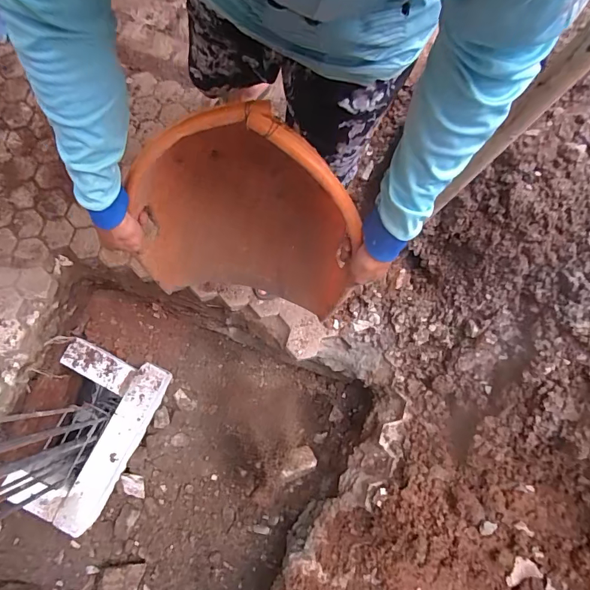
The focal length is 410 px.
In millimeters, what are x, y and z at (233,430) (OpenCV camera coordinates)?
(-235, 502, 1480)

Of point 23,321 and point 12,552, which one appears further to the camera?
point 12,552

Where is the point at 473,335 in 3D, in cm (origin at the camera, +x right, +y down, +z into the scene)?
(47.1, 11.1, 116.6)

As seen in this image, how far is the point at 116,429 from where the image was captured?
4.388 ft

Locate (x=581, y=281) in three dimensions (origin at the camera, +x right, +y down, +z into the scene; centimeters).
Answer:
(67.1, -2.8, 106.1)

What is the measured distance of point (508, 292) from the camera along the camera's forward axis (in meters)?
1.139

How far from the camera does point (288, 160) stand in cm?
65.1

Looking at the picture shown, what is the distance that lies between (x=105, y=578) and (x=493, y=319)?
4.791ft

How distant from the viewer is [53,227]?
1224mm

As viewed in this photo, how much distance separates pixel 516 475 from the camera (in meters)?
1.113

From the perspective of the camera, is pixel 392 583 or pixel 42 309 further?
pixel 42 309

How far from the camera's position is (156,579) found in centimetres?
134.4

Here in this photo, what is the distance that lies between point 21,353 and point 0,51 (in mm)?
1052

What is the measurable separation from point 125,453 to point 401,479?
896 mm

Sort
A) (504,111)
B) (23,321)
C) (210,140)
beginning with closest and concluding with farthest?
(504,111) → (210,140) → (23,321)

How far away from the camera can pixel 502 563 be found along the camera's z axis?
106.0 centimetres

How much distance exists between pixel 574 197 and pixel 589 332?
0.332 m

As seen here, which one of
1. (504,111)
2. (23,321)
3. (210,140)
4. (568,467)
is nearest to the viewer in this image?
(504,111)

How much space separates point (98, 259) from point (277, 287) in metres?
0.723

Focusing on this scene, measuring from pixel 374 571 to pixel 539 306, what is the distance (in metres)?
0.805

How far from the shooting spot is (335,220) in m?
0.690

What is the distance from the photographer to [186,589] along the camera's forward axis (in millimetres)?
1333
